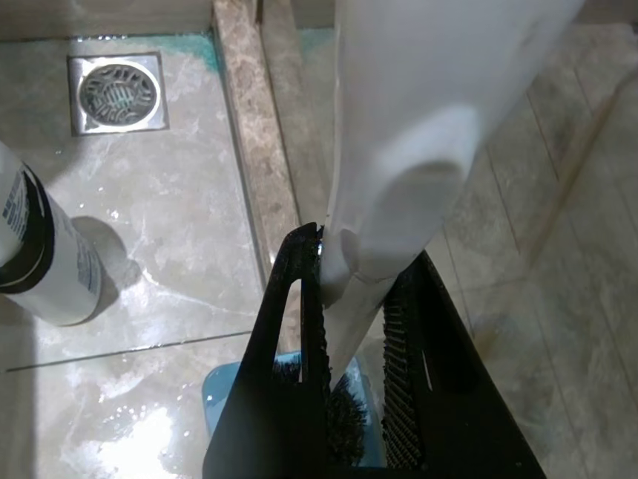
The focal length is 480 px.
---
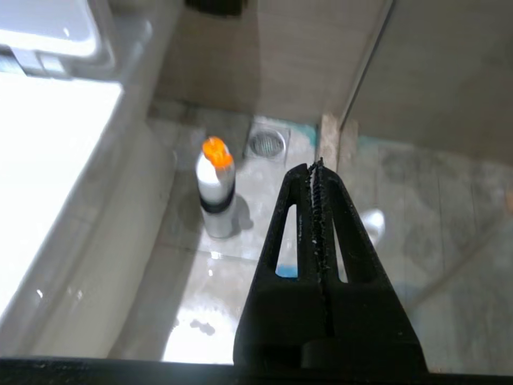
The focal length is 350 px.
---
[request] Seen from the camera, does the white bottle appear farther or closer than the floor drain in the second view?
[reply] closer
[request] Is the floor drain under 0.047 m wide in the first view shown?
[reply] no
